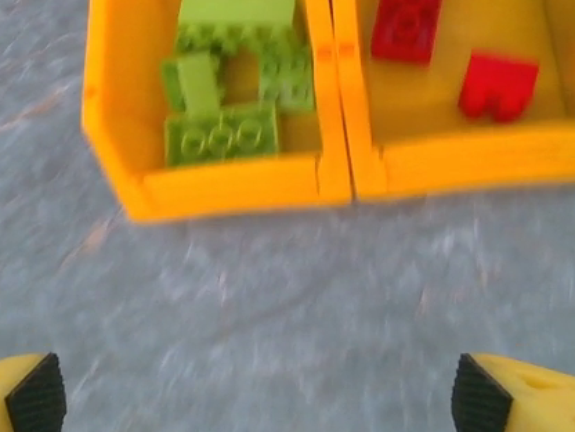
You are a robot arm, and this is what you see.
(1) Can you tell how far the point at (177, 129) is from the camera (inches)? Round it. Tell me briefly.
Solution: Relative to the camera, the point at (177, 129) sits at a depth of 12in.
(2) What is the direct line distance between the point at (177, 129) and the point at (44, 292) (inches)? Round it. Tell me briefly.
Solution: The segment joining the point at (177, 129) and the point at (44, 292) has a length of 5in.
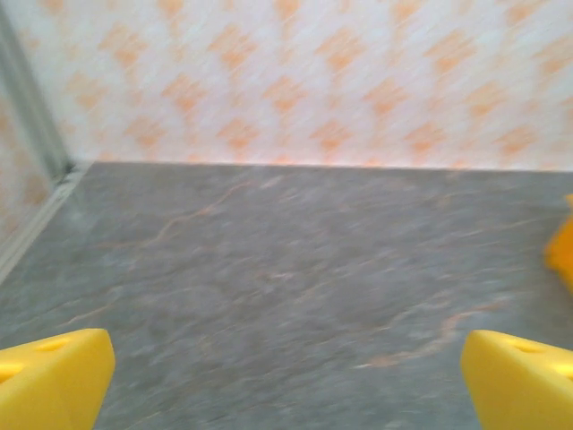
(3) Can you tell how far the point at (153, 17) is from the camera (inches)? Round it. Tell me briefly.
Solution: Relative to the camera, the point at (153, 17) sits at a depth of 17in.
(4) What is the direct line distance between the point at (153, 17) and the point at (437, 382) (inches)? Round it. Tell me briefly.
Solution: The segment joining the point at (153, 17) and the point at (437, 382) has a length of 20in.
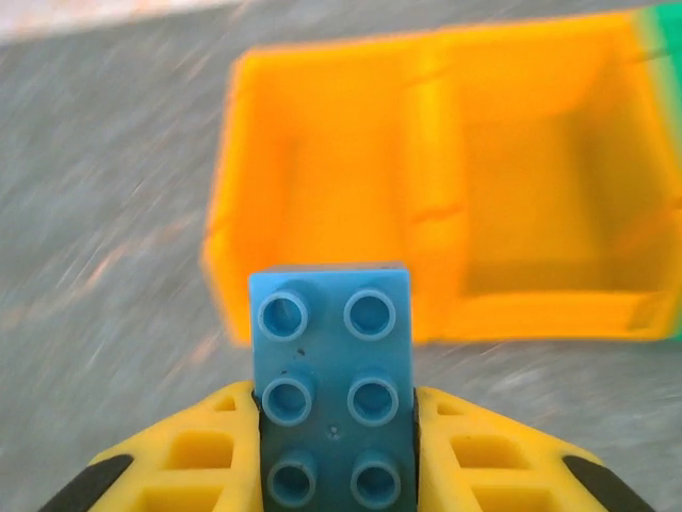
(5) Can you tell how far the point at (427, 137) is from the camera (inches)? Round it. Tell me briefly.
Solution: Relative to the camera, the point at (427, 137) sits at a depth of 9in.
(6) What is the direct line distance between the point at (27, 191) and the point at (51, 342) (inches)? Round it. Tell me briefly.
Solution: The segment joining the point at (27, 191) and the point at (51, 342) has a length of 6in.
